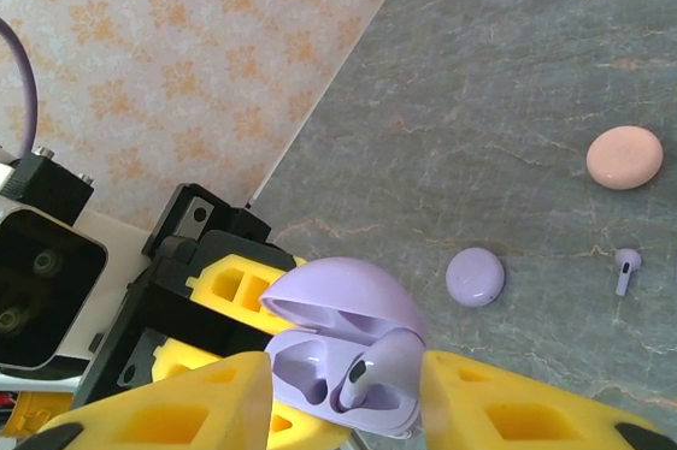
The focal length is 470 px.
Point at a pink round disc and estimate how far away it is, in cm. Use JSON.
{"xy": [625, 157], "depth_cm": 33.7}
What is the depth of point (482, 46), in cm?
50.8
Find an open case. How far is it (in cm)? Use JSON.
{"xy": [340, 301], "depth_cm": 11.5}
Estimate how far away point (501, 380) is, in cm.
7.6
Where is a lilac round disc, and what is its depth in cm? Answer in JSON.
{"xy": [475, 276], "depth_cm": 38.1}
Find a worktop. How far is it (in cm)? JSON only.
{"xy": [533, 90], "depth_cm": 44.1}
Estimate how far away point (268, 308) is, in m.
0.133
